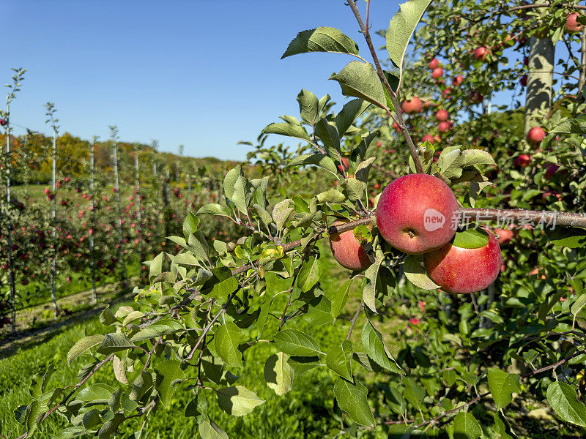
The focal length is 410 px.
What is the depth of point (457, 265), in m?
0.46
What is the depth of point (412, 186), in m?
0.42
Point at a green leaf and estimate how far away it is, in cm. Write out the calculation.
Pixel: (321, 42)
Edge pixels: (288, 43), (357, 44)
Span in pixels = √((357 − 288)² + (44 − 43)²) = 69 px
Physical span ≈ 6.4 cm
Depth = focal length × physical span ÷ span in pixels = 410 × 6.4 ÷ 69 = 38.0 cm
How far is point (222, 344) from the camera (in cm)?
40.7
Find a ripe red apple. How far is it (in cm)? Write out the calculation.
Pixel: (417, 214)
Edge pixels: (376, 224), (457, 203)
Span in pixels = √((457 − 376)² + (224 − 203)²) = 84 px
Physical span ≈ 8.5 cm
Depth = focal length × physical span ÷ span in pixels = 410 × 8.5 ÷ 84 = 41.5 cm
